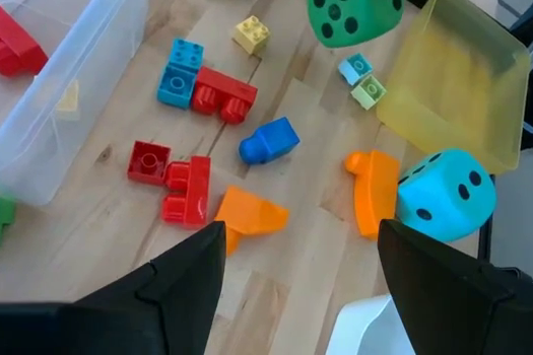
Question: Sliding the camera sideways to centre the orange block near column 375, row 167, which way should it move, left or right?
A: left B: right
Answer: B: right

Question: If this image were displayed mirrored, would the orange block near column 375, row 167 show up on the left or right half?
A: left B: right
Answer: A: left

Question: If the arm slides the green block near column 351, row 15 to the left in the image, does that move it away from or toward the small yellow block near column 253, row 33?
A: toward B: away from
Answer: A: toward

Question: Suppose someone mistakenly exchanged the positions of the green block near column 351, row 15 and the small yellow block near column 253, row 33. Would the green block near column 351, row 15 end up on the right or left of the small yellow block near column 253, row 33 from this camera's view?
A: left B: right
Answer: A: left

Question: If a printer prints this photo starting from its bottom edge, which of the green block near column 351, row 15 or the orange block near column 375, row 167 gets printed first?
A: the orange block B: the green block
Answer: A: the orange block

